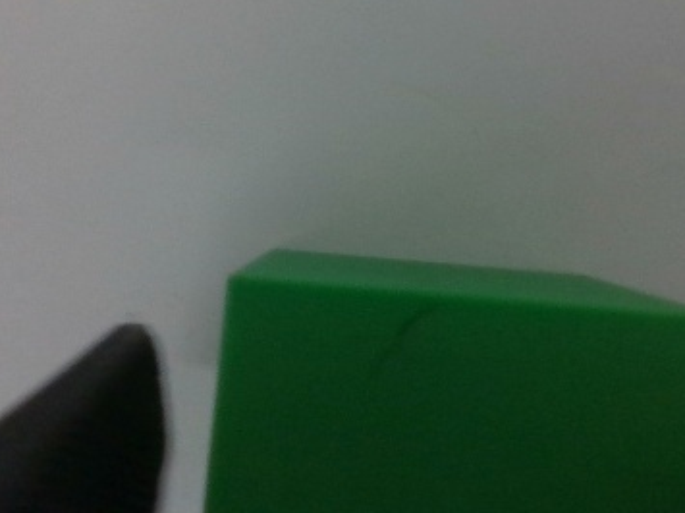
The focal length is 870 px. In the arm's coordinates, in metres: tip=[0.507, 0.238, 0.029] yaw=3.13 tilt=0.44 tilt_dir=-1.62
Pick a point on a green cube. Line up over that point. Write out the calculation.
Green cube: at (440, 388)
Spot straight below the gripper: (419, 396)
Error right in the image ≈ 0.000 m
Error up in the image ≈ 0.006 m
Image right, in the arm's axes = (cos(yaw), sin(yaw)) = (cos(3.13), sin(3.13)) = (-1.000, 0.012)
Image up, in the arm's axes = (-sin(yaw), cos(yaw)) = (-0.012, -1.000)
Move = error right × image right + error up × image up = 0.000 × (-1.000, 0.012) + 0.006 × (-0.012, -1.000) = (0.000, -0.006) m
Goal = tip + move = (0.507, 0.238) + (0.000, -0.006) = (0.507, 0.232) m
Distance to move = √(0.000² + (-0.006)²) = 0.006 m
Already lined up (within 0.02 m)? 0.006 < 0.02, so yes
